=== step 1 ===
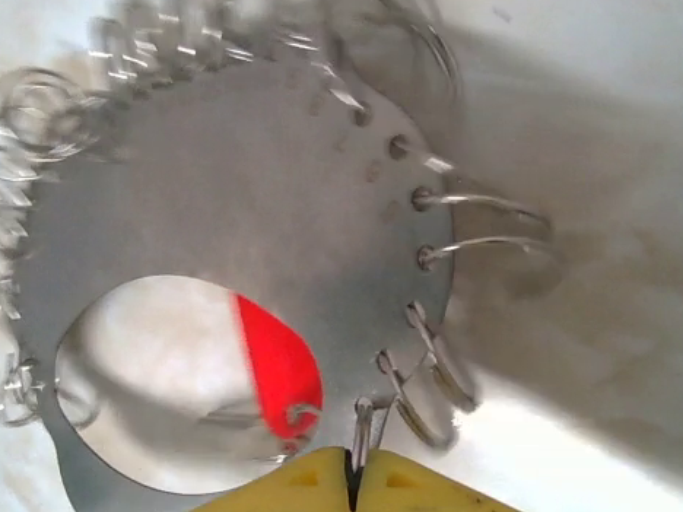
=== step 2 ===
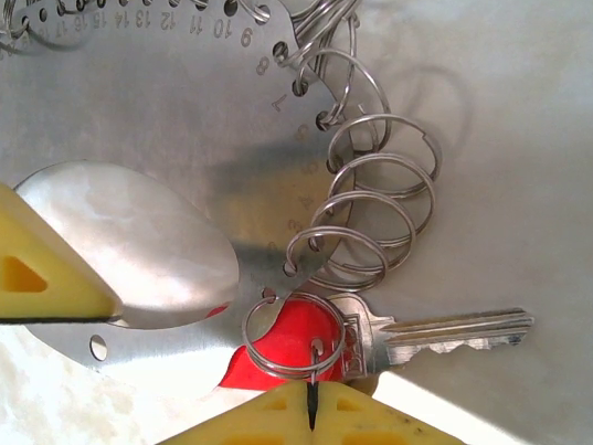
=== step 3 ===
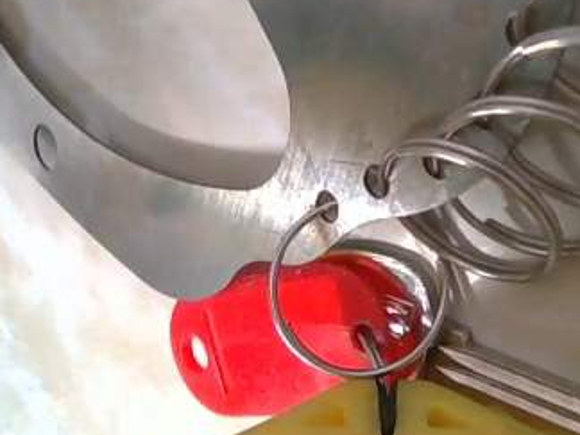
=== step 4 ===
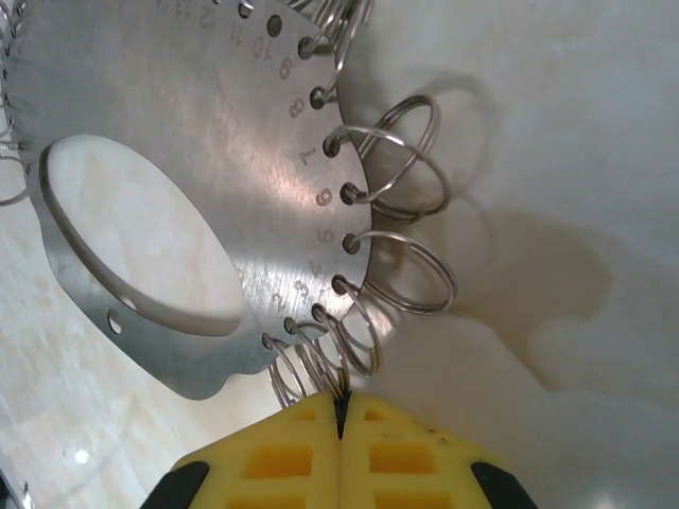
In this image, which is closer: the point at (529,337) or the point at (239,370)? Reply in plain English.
The point at (529,337), by the look of it.
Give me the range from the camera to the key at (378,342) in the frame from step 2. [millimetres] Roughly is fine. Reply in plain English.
Roughly 100 mm from the viewpoint.
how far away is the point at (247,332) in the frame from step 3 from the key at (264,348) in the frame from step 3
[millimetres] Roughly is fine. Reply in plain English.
~4 mm
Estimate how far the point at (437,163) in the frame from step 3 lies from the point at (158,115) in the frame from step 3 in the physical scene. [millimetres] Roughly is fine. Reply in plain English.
Looks like 59 mm.
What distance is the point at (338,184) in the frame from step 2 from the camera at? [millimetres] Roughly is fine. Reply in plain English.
Approximately 99 mm.
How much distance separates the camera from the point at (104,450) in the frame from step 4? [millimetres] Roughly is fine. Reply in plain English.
Depth: 176 mm.
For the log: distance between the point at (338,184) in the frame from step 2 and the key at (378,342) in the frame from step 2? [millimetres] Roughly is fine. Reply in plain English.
Somewhere around 38 mm.
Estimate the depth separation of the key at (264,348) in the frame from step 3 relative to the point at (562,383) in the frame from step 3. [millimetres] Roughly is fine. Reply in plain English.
Something like 29 mm.
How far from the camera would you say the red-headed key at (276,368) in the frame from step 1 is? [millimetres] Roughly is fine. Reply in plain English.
Maybe 139 mm.
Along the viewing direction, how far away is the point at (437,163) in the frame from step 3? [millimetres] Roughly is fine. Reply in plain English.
Approximately 84 mm.
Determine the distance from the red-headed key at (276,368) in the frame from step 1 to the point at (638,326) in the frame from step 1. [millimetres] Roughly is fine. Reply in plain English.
approx 80 mm
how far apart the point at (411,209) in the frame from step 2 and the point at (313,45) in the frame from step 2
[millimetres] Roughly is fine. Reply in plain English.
approx 43 mm
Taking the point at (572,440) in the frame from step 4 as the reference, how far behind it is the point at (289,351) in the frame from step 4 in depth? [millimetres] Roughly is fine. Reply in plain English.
The point at (289,351) in the frame from step 4 sits 32 mm further back.
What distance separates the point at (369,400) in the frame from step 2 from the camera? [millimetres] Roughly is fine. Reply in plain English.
It's about 79 mm away.
